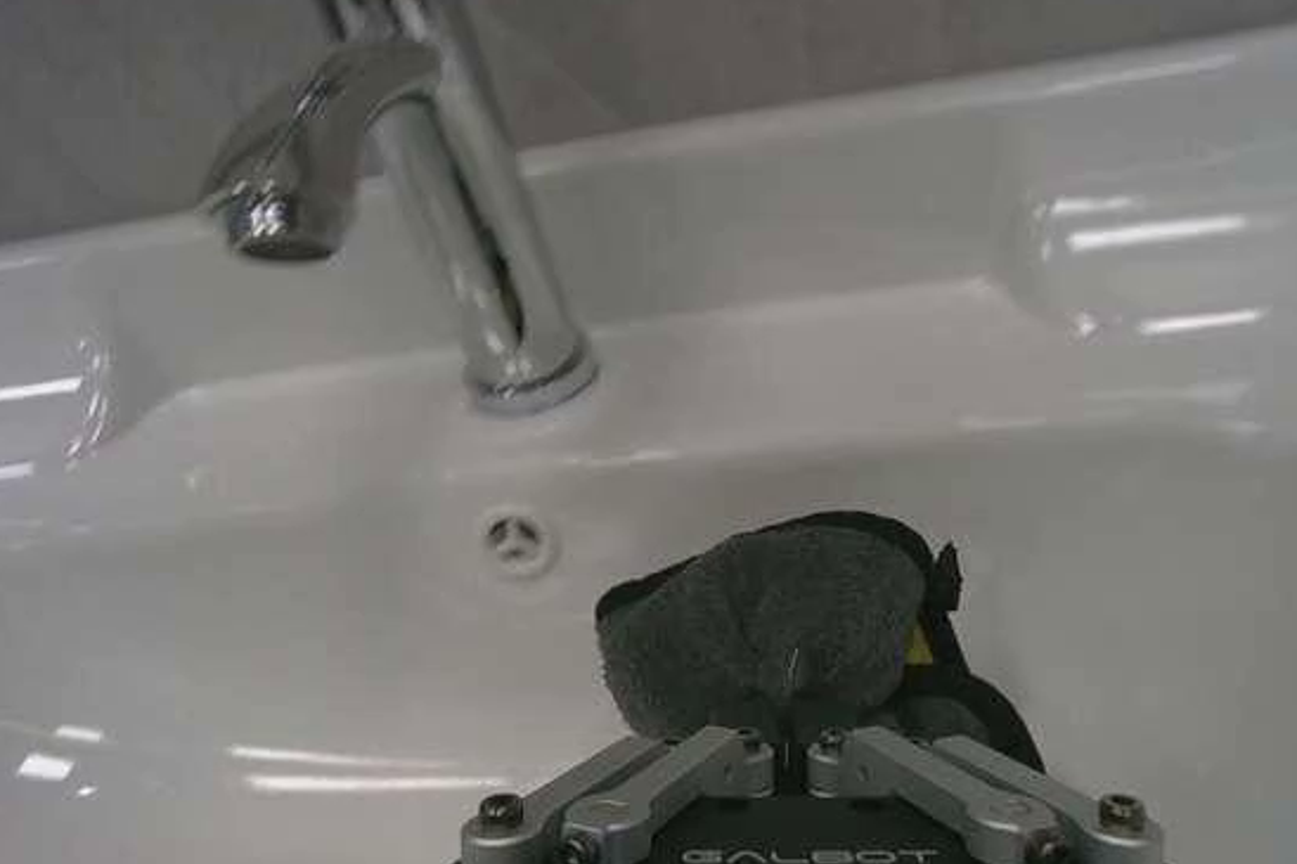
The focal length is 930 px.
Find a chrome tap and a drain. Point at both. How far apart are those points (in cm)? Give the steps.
Chrome tap: at (403, 81), depth ≈ 24.6 cm
Drain: at (519, 543), depth ≈ 32.8 cm
Gap across the image ≈ 12.8 cm
Depth gap = 32.8 − 24.6 = 8.2 cm
Total distance = √(gap across the image² + depth gap²) = √(12.8² + 8.2²) = 15.2 cm
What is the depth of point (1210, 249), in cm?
32.4
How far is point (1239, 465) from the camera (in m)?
0.276
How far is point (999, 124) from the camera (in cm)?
35.0
